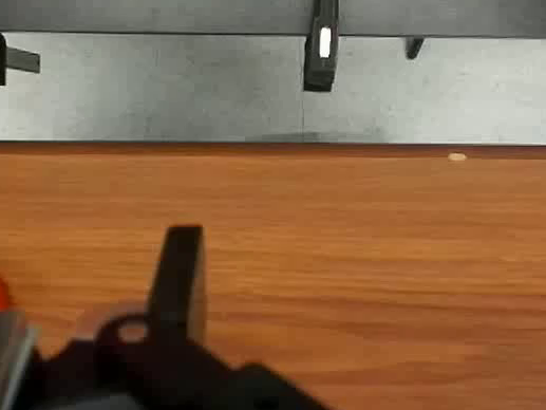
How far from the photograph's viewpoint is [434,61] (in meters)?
1.223

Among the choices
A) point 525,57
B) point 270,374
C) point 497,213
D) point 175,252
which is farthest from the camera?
point 525,57

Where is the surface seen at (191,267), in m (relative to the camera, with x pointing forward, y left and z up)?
(0.139, 0.014, -0.011)

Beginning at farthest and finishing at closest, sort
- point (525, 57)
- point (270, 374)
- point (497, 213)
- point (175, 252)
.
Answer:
point (525, 57) > point (497, 213) > point (175, 252) > point (270, 374)

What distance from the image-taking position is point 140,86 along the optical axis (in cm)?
125.1

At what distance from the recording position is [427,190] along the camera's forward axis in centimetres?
49.3

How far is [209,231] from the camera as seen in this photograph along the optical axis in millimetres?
501

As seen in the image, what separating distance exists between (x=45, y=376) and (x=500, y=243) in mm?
418

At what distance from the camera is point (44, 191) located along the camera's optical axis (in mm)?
501

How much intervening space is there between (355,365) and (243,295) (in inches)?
3.37

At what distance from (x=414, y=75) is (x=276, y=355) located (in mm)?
812

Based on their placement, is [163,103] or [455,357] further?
[163,103]

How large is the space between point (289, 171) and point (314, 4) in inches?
4.70

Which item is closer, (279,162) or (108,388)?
(108,388)

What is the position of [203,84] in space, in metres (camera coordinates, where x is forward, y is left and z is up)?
(1.246, 0.112, 0.196)

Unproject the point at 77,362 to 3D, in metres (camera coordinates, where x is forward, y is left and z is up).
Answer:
(0.118, 0.029, -0.024)

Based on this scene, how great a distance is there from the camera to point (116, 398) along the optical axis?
110mm

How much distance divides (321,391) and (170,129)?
0.809 meters

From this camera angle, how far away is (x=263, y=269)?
50.2 centimetres

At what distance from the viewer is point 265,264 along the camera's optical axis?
0.502 m

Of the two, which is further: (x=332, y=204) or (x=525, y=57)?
(x=525, y=57)

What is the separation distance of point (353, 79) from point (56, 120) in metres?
0.487

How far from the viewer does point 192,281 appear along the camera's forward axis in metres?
0.134
